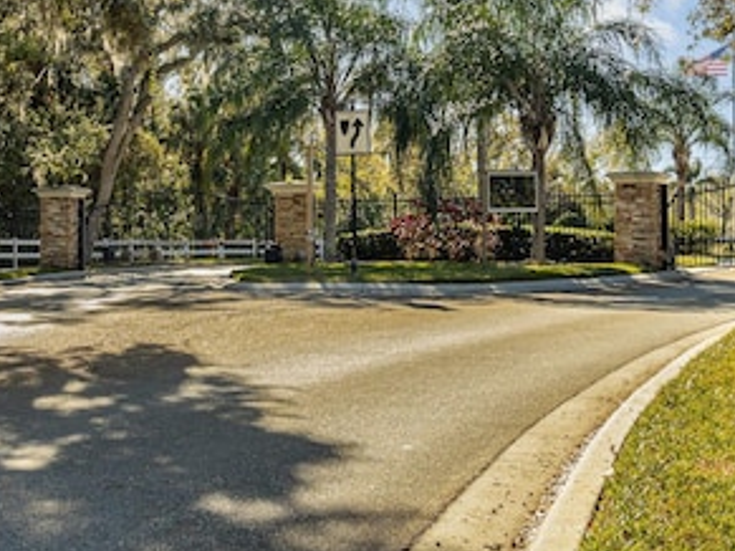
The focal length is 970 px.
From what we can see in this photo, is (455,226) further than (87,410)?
Yes

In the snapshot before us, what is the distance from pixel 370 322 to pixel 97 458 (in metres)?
7.37

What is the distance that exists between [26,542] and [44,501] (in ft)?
1.92

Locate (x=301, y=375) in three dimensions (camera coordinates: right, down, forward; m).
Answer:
(-0.59, 0.87, 8.62)

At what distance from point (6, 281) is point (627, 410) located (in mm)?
15122

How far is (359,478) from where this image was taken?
5464 mm

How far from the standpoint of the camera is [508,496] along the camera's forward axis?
5.33 m

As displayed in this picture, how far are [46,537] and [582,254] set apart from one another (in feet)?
79.9

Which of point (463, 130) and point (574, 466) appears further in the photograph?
point (463, 130)

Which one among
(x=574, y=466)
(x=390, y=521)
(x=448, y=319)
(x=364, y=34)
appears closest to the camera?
(x=390, y=521)

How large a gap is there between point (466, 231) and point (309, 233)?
491 centimetres

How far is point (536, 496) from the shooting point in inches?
210

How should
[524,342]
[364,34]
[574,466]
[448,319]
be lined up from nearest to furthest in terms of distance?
[574,466], [524,342], [448,319], [364,34]

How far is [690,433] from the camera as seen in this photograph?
6.24 m

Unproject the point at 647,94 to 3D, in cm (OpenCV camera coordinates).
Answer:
(712, -466, 2544)

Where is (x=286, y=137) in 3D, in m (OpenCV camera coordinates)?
(-2.26, -3.83, 26.66)

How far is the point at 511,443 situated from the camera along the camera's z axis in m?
6.53

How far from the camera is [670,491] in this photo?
4958mm

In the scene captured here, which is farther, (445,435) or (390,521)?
(445,435)

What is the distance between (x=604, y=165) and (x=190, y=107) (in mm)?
16541

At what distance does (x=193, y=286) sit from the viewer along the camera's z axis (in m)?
18.3

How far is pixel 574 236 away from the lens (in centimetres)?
2746

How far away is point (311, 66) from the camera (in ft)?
82.2
